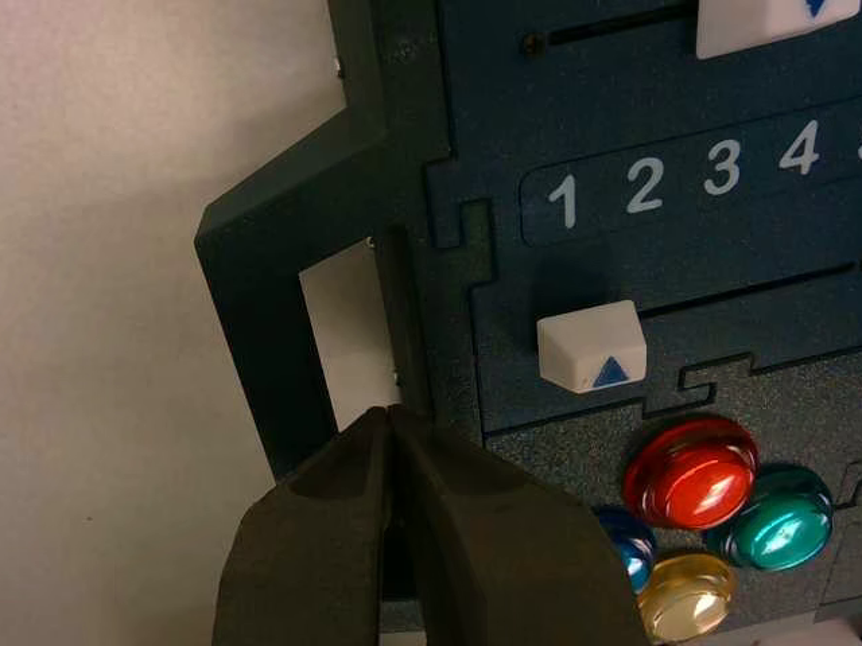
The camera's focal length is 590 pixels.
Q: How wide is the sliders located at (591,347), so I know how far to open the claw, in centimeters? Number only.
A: 1.9
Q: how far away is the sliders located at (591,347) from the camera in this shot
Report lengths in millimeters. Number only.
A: 106
